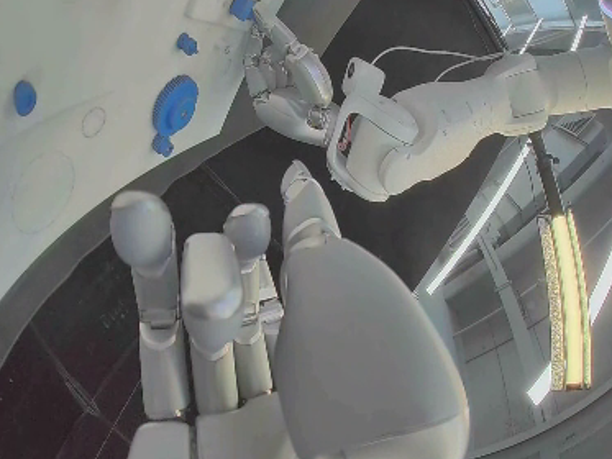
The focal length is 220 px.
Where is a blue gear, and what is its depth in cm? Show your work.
Location: (174, 109)
Endpoints: (161, 133), (189, 77)
Size in pixels = √((189 − 161)² + (133 − 77)²) = 63 px
True size ≈ 5.7 cm
Distance = focal length × true size / size in pixels = 220 × 5.7 / 63 = 19.9 cm
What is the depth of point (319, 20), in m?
0.389
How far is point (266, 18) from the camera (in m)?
0.201
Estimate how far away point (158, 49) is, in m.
0.135
